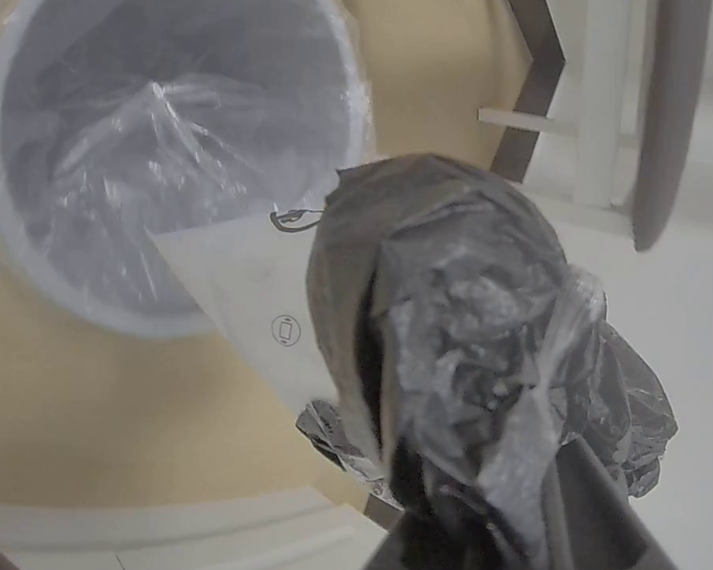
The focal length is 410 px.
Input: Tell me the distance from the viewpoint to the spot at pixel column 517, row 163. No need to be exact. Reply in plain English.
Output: About 84cm.
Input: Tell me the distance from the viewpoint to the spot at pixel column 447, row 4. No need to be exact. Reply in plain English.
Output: About 61cm.
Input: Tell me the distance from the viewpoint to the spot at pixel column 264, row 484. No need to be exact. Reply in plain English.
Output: About 69cm.
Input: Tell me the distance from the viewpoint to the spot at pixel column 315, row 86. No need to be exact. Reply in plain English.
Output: About 29cm.
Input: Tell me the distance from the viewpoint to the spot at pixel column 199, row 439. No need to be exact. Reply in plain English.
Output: About 58cm.
